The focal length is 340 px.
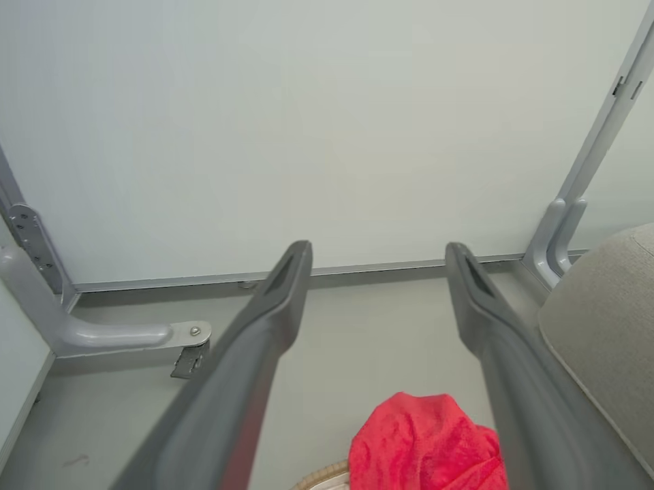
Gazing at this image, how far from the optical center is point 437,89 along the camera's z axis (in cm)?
49.2

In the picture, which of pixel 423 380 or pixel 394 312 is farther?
pixel 394 312

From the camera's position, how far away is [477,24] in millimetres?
439

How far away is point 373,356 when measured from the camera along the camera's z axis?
61.8cm

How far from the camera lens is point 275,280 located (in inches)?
3.57

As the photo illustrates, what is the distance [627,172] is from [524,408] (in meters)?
0.91

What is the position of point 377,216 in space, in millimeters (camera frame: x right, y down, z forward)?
(98, -55, 626)

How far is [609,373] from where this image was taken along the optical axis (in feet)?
1.33

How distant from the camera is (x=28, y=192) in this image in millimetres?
498

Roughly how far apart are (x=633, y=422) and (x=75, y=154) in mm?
820

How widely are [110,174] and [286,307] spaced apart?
52.6cm

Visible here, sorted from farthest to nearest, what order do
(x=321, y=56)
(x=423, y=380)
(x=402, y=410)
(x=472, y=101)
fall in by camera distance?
(x=423, y=380)
(x=472, y=101)
(x=321, y=56)
(x=402, y=410)

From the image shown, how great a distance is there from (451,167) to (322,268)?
1.045 ft

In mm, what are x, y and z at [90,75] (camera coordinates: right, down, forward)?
(-285, -206, 421)

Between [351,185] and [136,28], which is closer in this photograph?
[136,28]

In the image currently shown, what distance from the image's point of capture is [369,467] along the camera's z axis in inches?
13.01

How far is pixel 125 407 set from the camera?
1.752ft

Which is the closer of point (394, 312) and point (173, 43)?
point (173, 43)

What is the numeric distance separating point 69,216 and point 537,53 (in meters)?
0.77

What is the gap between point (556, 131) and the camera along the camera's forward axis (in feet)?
1.87

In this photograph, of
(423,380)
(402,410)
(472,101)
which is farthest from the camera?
(423,380)

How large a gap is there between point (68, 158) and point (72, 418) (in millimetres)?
371

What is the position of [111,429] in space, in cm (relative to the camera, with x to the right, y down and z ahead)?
(-30.5, 26.3, 50.8)
